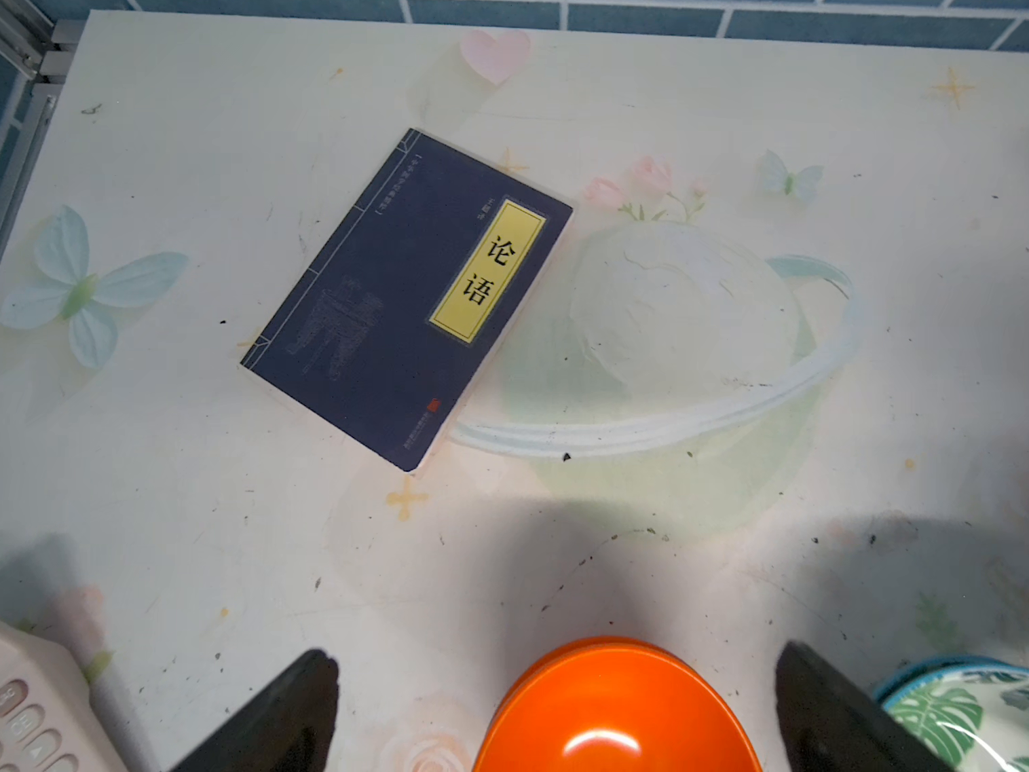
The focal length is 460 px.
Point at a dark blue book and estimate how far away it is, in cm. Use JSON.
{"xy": [375, 343], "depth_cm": 27.3}
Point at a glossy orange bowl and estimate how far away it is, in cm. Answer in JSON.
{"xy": [611, 705], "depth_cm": 21.4}
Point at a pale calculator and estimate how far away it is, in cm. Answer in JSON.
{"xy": [18, 730], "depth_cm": 21.5}
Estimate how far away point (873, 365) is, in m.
0.28
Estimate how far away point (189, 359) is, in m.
0.28
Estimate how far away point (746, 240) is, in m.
0.30
